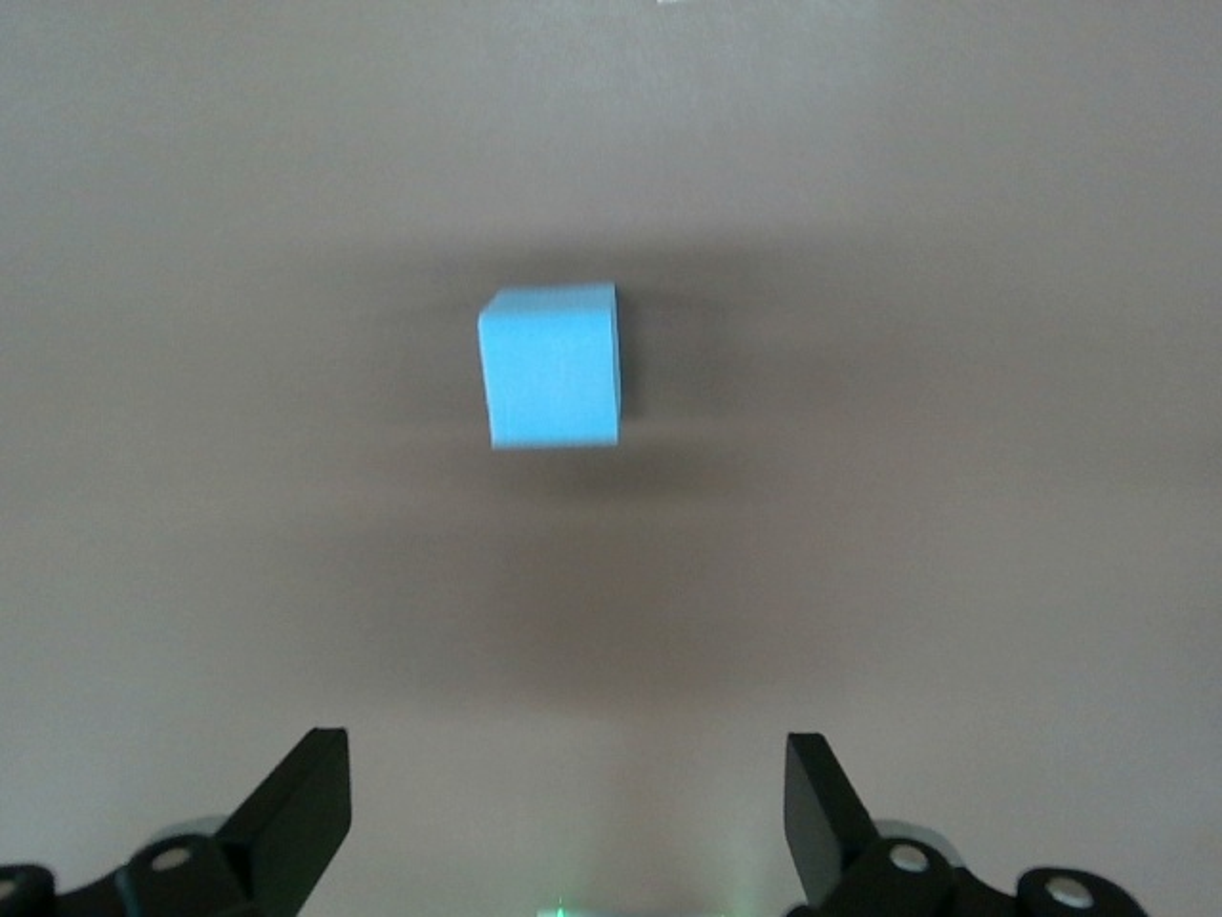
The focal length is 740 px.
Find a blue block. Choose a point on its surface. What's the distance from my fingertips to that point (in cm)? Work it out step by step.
Where the fingertips would meet: pixel (570, 746), depth ≈ 16.4 cm
Blue block: pixel (548, 342), depth ≈ 33.0 cm
Forward = object depth - fingertip depth = 33.0 - 16.4 = 16.6 cm
Right of the fingertips ≈ -2.0 cm
Down from the fingertips ≈ -11.7 cm
Total distance = √(forward² + right² + down²) = √(16.6² + (-2.0)² + (-11.7)²) = 20.4 cm
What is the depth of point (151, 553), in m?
0.447
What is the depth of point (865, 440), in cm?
40.3
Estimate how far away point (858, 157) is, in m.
0.341
